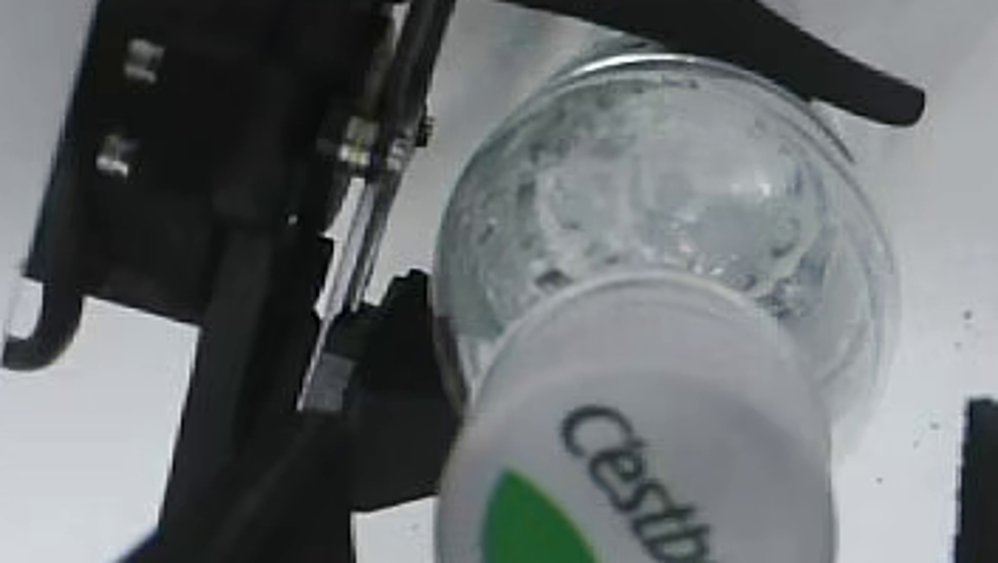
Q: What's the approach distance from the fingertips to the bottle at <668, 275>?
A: 13 mm
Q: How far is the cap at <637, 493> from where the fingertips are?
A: 11 mm
